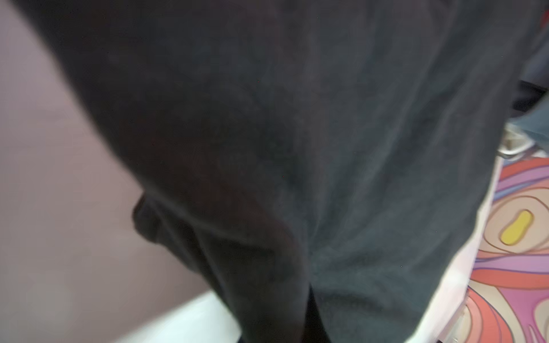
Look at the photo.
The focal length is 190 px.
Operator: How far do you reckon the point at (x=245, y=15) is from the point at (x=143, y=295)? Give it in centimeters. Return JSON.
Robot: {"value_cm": 10.1}
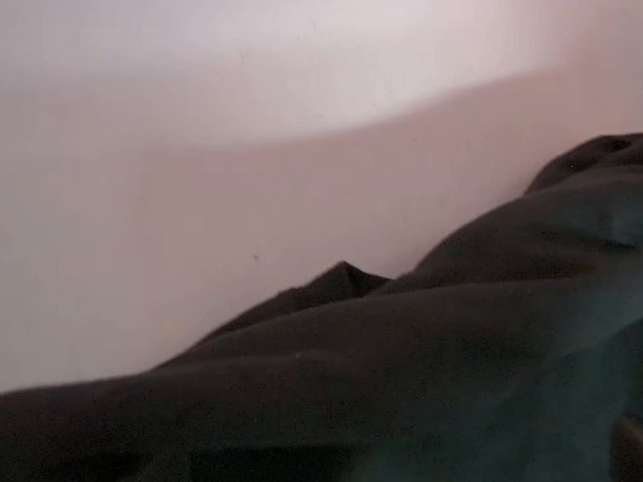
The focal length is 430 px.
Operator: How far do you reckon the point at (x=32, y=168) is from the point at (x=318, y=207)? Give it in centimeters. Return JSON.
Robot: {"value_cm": 10.1}
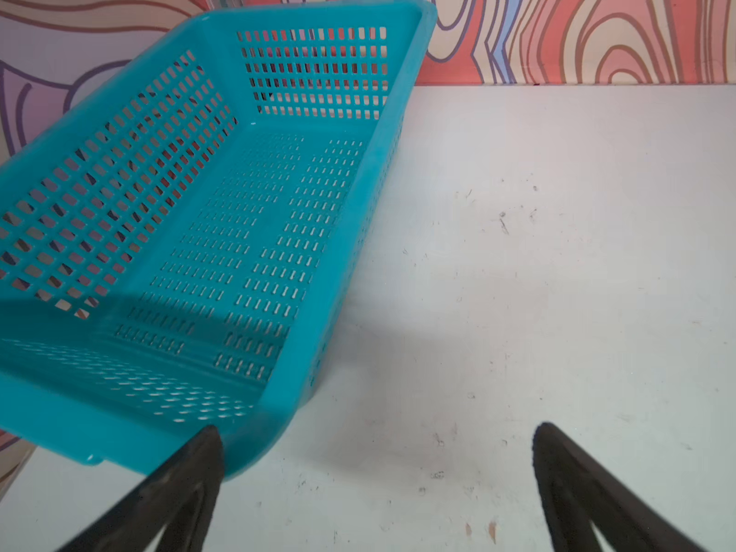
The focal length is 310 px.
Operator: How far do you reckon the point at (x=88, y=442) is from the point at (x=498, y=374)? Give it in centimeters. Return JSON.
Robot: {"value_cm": 20.4}
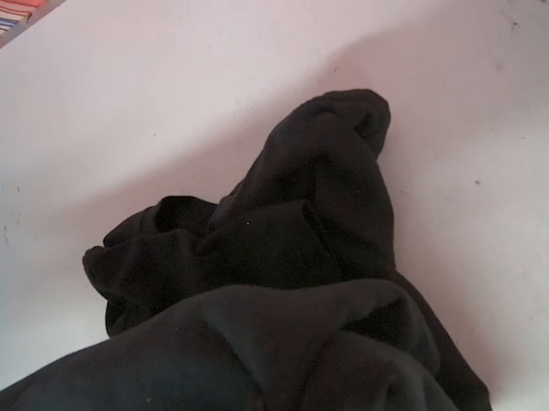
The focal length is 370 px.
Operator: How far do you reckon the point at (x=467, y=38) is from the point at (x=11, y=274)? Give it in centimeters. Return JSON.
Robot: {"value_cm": 45.9}
